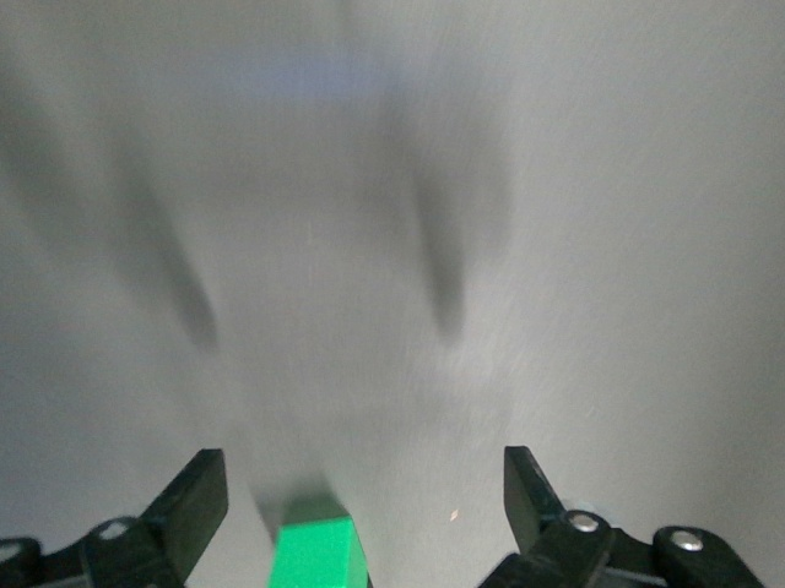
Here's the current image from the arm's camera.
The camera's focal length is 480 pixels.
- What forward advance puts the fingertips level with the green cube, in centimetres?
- For the fingertips to be even with the green cube, the arm must advance 2.9 cm.
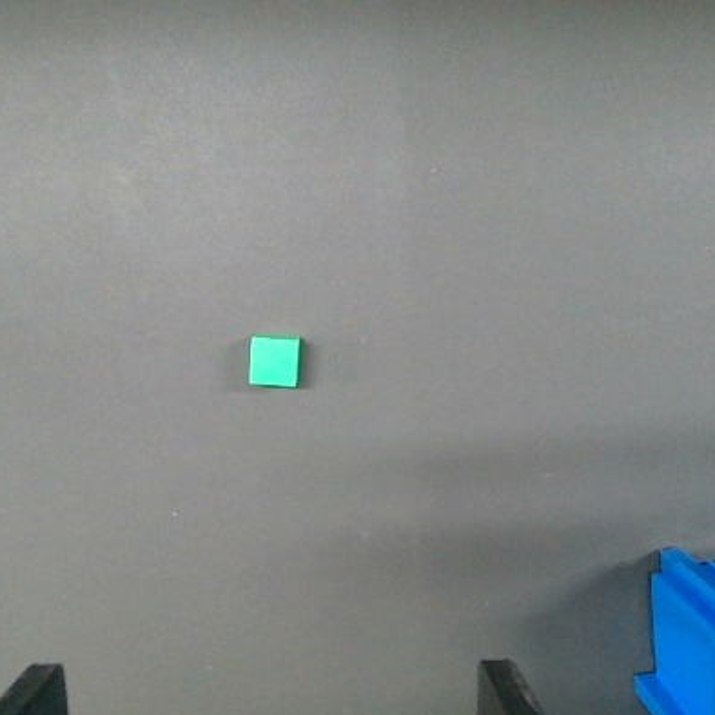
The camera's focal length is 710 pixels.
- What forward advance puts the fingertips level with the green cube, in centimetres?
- For the fingertips to be even with the green cube, the arm must advance 37.4 cm.
